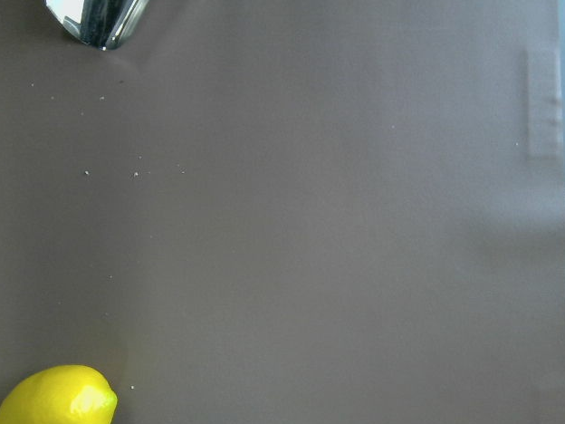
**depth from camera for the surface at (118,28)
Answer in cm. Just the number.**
32.7

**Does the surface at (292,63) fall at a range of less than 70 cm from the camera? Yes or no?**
yes

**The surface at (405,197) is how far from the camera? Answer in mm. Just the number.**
364

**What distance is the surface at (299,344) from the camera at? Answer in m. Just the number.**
0.360

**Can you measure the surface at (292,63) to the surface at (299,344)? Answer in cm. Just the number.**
23.9

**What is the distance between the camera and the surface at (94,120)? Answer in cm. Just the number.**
34.2

